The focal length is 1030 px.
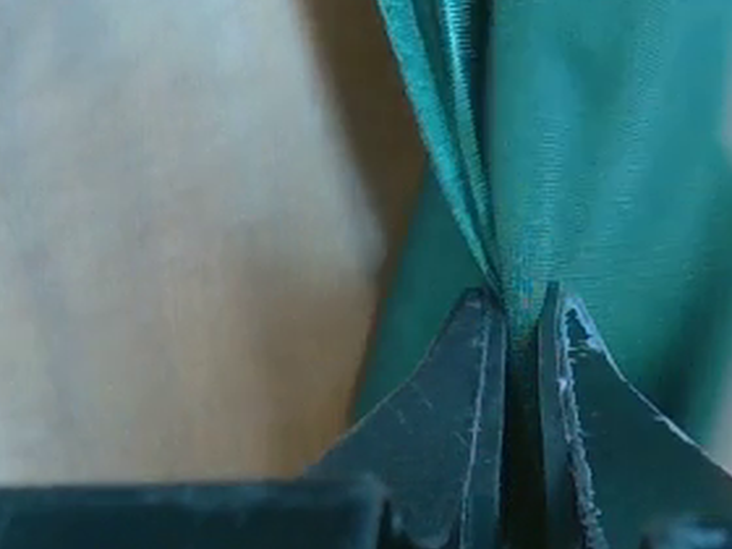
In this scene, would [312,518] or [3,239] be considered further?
[3,239]

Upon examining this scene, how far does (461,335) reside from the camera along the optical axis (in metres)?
0.122

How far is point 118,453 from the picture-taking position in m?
0.172

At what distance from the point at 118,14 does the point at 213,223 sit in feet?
0.119

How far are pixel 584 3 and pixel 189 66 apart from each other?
0.065 metres

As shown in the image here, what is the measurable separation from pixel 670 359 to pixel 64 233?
0.105m

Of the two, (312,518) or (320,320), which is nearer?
(312,518)

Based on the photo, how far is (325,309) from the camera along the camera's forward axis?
0.178m

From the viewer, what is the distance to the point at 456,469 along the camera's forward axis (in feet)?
0.275

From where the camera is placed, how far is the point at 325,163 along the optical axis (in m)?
0.177

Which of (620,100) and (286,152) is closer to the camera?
(620,100)

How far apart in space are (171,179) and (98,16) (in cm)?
2.8

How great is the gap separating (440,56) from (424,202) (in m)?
0.035

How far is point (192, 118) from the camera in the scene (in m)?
0.172

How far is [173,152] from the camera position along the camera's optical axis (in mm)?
171

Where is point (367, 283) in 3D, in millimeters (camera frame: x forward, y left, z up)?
(179, -1, -1)

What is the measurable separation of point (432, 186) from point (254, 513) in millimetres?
144

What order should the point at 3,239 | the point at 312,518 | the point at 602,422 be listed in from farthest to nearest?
the point at 3,239
the point at 602,422
the point at 312,518

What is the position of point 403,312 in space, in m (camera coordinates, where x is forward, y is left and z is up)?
(0.173, -0.007, -0.006)

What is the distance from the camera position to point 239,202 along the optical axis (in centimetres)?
17.4

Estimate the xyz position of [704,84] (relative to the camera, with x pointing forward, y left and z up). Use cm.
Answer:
(17.8, -6.1, 3.4)

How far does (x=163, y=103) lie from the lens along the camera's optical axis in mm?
171

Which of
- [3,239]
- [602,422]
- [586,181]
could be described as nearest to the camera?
[602,422]
